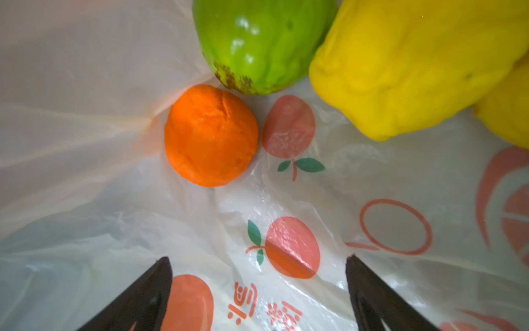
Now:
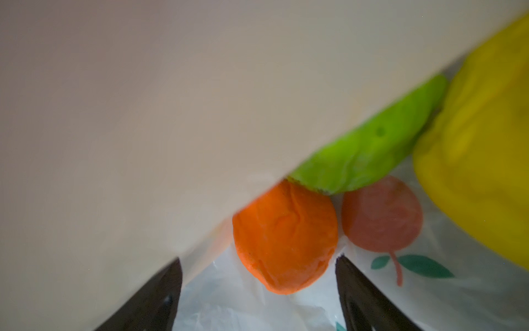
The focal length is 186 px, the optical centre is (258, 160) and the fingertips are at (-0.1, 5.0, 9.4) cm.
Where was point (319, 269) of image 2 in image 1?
[238, 166]
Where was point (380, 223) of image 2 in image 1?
[287, 135]
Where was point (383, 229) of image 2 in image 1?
[288, 138]
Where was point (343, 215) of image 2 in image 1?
[263, 130]
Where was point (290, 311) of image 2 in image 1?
[211, 217]
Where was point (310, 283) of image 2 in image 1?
[229, 180]
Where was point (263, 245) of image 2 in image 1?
[192, 140]
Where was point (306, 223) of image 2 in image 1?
[231, 121]
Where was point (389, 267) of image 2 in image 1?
[289, 169]
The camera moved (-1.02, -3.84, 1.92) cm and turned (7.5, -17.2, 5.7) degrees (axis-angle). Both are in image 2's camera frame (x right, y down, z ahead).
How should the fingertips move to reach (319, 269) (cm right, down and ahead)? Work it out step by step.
In image 1: (238, 166)
Lens distortion: small, but non-square pixels can throw off triangulation
Depth: about 10.0 cm
Right of the camera: about 3.3 cm
Down from the camera: about 5.5 cm
From the fingertips = (right, down, depth) - fingertips = (3.3, 5.5, 10.0) - (-0.1, 5.0, 9.4) = (3.4, 0.5, 0.6) cm
Between the fingers? maybe
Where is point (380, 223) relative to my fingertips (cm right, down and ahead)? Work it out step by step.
In image 1: (287, 135)
Lens distortion: small, but non-square pixels can throw off triangulation
Depth: about 10.9 cm
Right of the camera: about 7.2 cm
Down from the camera: about 3.4 cm
From the fingertips = (right, down, depth) - fingertips = (7.2, 3.4, 10.9) - (-0.1, 5.0, 9.4) = (7.3, -1.6, 1.5) cm
Between the fingers? no
